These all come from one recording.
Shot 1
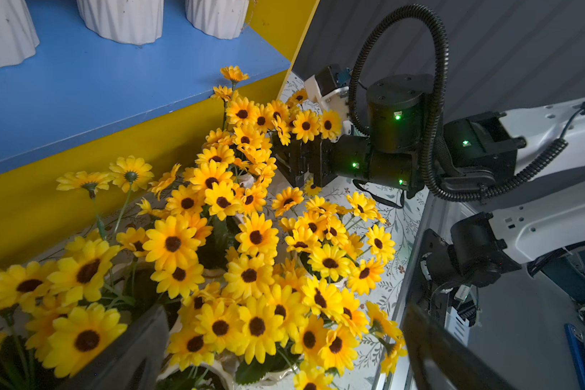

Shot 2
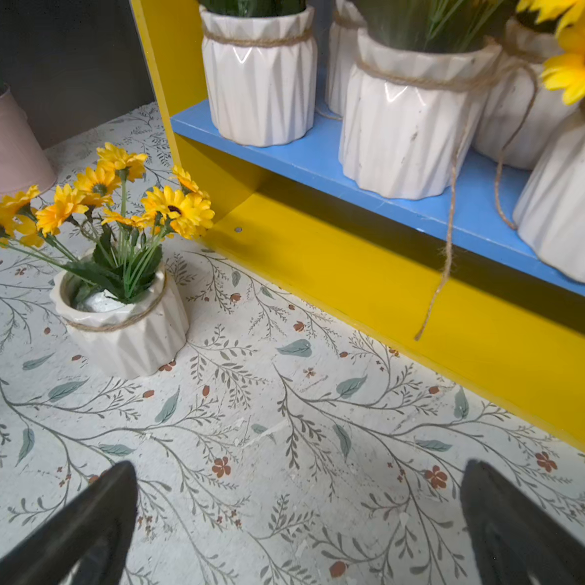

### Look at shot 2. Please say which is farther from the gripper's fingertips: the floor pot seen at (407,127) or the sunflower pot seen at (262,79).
The sunflower pot

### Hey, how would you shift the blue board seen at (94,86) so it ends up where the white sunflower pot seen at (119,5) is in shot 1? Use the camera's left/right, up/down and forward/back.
Right: 1.3 centimetres; up: 9.1 centimetres; forward: 2.0 centimetres

